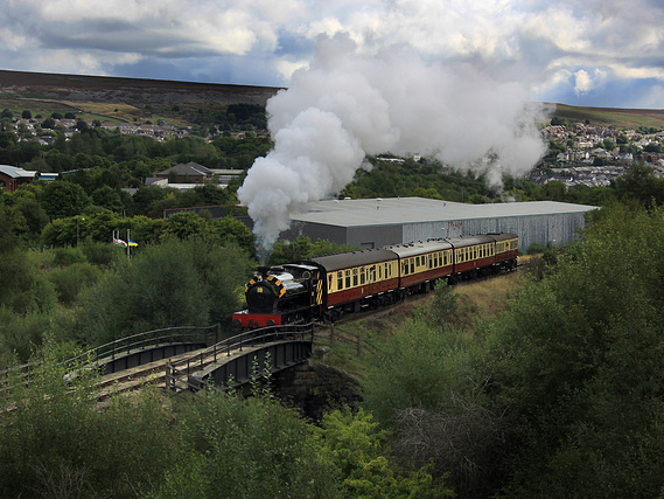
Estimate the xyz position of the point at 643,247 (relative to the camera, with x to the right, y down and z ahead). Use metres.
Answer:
(10.35, -0.08, 22.03)

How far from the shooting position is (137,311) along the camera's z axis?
33.3 m

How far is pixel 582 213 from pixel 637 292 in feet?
200

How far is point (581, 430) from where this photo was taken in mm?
17149

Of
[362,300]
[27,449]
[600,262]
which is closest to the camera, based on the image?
[27,449]

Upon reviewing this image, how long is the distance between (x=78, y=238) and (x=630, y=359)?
69619 millimetres

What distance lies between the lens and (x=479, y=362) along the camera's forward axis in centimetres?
2215

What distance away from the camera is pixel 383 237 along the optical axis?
54077mm

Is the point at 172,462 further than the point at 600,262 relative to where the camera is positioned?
No

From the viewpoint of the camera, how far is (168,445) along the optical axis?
1479 cm

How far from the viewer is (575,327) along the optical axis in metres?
19.6

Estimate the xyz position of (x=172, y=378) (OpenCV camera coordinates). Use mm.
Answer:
(-4933, 3960, 20129)

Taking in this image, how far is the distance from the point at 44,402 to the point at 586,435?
1336cm

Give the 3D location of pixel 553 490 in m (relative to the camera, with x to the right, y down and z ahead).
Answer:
(5.77, 6.26, 17.21)

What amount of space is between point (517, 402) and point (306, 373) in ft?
34.3

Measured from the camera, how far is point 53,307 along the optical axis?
150ft

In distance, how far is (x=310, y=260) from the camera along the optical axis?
3192cm

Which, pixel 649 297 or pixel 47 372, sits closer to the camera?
pixel 47 372

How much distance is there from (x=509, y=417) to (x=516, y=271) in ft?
119

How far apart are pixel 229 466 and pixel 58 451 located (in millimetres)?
4501

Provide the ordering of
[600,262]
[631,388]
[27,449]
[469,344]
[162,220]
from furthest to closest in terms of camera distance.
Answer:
[162,220] → [469,344] → [600,262] → [631,388] → [27,449]

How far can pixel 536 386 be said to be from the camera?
19.9 m
